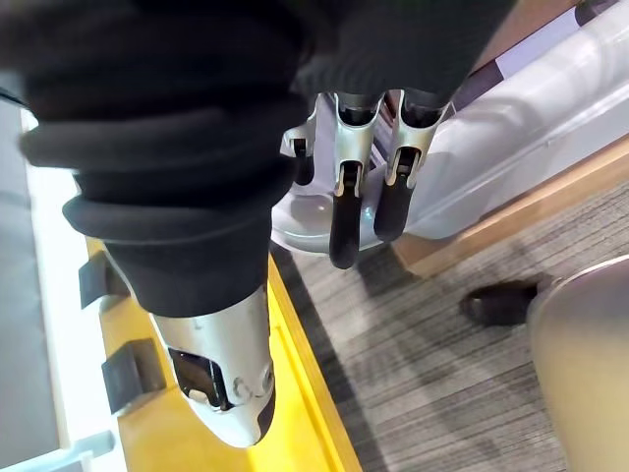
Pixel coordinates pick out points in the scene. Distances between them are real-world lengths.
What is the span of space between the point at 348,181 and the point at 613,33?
4.67 inches

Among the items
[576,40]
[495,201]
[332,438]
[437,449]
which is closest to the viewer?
[576,40]

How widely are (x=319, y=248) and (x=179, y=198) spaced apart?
0.107 m

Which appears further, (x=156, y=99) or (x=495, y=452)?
(x=495, y=452)

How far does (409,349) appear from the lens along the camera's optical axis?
1.930 ft

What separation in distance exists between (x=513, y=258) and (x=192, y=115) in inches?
24.50

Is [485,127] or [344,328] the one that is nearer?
[485,127]

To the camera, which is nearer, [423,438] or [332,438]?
[332,438]

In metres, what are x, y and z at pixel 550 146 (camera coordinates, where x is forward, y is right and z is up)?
(0.129, 0.107, 0.044)

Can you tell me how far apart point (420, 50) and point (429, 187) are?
95mm

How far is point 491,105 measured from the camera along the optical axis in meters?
0.128

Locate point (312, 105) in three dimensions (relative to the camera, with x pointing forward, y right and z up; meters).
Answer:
(0.064, 0.001, 0.030)

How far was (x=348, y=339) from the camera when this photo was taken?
2.132ft

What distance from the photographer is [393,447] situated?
0.573 meters

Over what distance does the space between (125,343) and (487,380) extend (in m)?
0.692

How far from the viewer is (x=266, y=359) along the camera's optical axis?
0.088 metres

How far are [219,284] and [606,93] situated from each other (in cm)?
16.3

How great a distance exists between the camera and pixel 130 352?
0.585m

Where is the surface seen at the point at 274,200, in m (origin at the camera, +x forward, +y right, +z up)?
(0.066, -0.007, 0.010)

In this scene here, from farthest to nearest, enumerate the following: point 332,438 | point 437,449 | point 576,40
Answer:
point 437,449 → point 332,438 → point 576,40

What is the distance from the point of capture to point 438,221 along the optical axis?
0.159 meters

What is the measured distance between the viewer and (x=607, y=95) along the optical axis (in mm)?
116

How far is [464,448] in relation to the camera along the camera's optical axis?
0.520 meters
